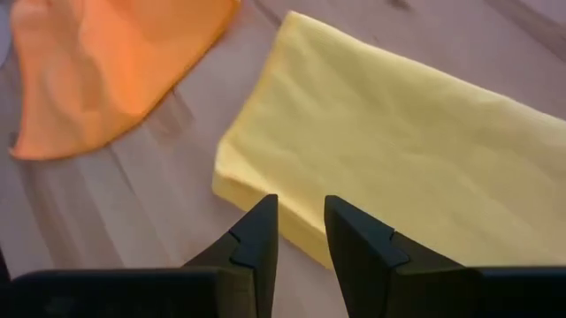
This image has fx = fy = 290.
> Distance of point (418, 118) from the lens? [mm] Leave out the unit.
185
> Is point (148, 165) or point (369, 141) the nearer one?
point (369, 141)
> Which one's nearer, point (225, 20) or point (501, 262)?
point (501, 262)
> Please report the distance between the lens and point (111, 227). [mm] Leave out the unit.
262
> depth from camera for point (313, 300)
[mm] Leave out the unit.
197
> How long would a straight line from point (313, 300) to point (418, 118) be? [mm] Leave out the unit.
141
